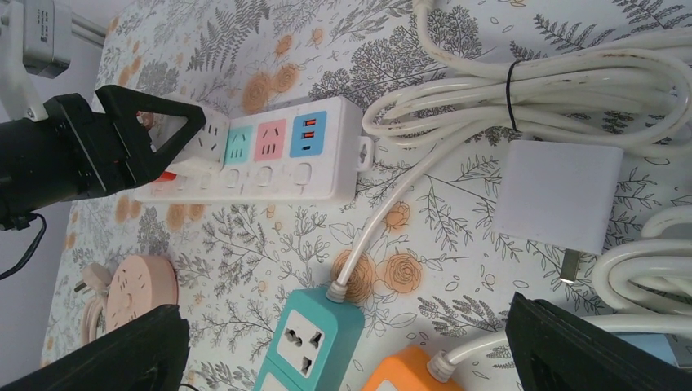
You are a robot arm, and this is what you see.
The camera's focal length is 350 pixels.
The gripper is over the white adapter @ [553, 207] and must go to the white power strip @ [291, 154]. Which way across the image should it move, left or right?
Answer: Left
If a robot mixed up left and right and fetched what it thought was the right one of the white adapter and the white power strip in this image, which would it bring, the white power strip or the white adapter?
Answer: The white power strip
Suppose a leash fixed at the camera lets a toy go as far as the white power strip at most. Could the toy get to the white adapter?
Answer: Yes
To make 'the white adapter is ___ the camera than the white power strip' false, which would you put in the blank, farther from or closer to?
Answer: Farther from
